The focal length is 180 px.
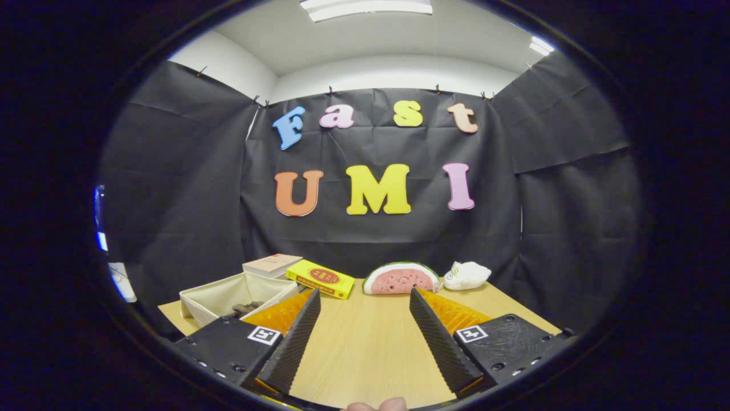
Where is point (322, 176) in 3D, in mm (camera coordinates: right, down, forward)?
(-285, -217, 1054)

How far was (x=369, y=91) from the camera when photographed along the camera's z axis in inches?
41.15

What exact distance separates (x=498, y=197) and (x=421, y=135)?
2.074ft

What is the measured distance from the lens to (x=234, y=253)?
3.070 ft

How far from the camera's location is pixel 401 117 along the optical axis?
1018 mm

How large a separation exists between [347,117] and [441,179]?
0.744 meters

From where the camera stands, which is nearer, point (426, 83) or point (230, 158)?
point (230, 158)

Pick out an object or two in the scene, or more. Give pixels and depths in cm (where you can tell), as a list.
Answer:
- pale flat box (272, 265): 68.0 cm
- watermelon-slice plush (401, 279): 64.6 cm
- cream fabric storage box (228, 293): 35.5 cm
- white plush toy (466, 274): 59.0 cm
- yellow carton (320, 279): 65.0 cm
- wooden table (365, 349)

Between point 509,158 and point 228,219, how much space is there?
1.879m

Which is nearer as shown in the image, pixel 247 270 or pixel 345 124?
pixel 247 270

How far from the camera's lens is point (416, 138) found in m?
1.001

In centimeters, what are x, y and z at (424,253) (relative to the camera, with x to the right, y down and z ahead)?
(29.3, 28.0, 95.2)

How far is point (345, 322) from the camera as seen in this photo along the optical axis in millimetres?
433

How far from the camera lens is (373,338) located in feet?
1.146

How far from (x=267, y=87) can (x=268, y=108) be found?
42.8cm

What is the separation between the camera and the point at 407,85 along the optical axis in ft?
3.453

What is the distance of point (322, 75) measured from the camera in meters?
1.190

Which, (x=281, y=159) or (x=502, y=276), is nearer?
(x=502, y=276)
